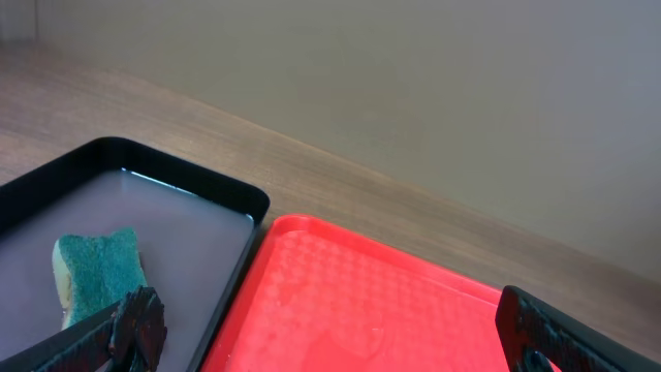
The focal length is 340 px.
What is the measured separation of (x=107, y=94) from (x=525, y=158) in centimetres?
69.5

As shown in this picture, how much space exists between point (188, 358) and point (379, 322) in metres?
0.17

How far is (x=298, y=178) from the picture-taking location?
19.49 inches

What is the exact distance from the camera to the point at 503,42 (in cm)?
51.8

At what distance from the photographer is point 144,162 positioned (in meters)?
0.35

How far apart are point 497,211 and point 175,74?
646 millimetres

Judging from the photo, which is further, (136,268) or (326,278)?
(326,278)

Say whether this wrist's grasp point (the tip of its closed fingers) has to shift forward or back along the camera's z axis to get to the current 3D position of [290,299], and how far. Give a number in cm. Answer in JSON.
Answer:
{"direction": "forward", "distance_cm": 20.7}

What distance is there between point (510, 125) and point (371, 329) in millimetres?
450

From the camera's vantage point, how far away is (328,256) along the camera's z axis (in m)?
0.37

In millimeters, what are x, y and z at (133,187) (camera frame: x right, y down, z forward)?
(-204, 1, 344)

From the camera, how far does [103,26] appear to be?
1.788 ft

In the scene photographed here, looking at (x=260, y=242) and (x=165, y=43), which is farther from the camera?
(x=165, y=43)

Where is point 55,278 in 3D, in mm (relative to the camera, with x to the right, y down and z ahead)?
(-198, 66, 237)

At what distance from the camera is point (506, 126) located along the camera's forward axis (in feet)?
1.90

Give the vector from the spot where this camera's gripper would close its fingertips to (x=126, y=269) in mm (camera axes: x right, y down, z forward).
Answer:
(-145, 25, 141)

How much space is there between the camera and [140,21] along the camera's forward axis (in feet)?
1.76

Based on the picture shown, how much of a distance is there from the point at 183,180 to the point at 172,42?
0.32 meters

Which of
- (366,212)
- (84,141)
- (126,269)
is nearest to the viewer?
(126,269)

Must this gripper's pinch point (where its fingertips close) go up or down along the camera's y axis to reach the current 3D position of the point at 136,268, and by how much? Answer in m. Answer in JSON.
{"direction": "down", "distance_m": 0.025}

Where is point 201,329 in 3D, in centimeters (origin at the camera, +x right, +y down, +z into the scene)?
(-9.6, 10.6, 24.8)

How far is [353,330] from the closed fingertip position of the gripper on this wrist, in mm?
226

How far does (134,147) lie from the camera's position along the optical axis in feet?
1.14

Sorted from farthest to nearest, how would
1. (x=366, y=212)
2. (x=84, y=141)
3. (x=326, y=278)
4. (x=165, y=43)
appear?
(x=165, y=43) > (x=366, y=212) > (x=84, y=141) > (x=326, y=278)

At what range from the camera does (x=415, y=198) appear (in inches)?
23.18

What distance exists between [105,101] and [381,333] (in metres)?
0.48
